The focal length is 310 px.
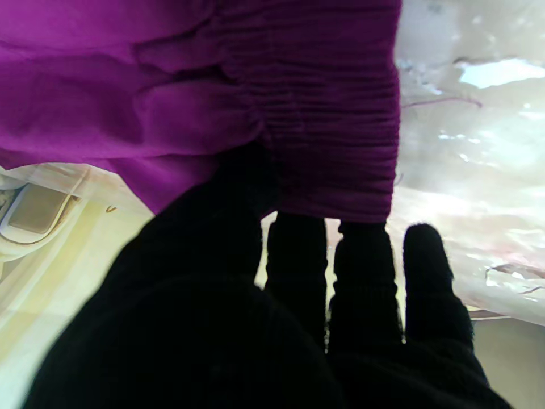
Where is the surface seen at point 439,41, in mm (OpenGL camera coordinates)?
(46, 45, -83)

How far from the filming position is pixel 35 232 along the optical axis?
57.8 centimetres

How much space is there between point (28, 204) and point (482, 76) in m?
0.726

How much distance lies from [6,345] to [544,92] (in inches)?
26.51

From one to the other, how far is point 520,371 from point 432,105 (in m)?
0.430

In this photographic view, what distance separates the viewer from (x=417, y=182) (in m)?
0.158

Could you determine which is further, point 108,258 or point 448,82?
point 108,258

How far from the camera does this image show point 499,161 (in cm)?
12.1

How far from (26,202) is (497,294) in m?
0.749

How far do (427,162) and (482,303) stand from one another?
29.9 cm

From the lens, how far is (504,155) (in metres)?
0.117

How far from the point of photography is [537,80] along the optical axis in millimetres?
83

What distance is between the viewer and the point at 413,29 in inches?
3.23

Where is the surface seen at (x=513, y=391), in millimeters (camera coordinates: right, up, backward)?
(291, -226, -362)

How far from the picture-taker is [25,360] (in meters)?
0.475

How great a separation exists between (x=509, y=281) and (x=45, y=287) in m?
0.659

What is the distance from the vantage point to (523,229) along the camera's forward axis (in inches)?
6.47

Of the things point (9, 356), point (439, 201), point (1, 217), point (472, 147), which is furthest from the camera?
point (1, 217)

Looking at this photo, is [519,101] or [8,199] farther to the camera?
[8,199]

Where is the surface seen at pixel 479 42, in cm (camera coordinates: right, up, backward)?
(5.5, 4.3, -7.9)

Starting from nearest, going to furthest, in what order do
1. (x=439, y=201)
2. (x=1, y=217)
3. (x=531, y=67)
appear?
1. (x=531, y=67)
2. (x=439, y=201)
3. (x=1, y=217)

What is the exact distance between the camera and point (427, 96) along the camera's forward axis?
0.103m

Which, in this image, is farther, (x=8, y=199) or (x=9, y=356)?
(x=8, y=199)
